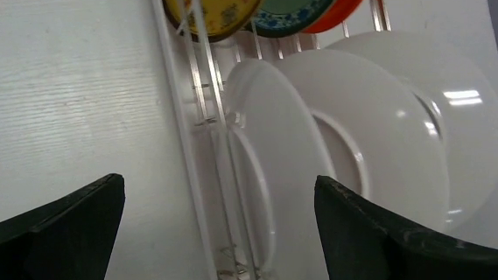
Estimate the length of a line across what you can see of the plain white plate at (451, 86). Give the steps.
Physical size ≈ 15.8 cm
Edges: (386, 31), (491, 191)
Size in the image = √((491 - 386)² + (191 - 31)²) = 191 px
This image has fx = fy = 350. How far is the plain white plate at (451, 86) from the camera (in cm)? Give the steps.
Depth = focal length × physical size / size in the image = 350 × 15.8 / 191 = 29.0 cm
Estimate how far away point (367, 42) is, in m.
0.302
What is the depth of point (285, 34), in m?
0.329
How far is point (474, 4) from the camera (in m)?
0.581
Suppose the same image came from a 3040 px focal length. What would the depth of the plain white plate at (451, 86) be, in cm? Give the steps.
Depth = focal length × physical size / size in the image = 3040 × 15.8 / 191 = 251.5 cm
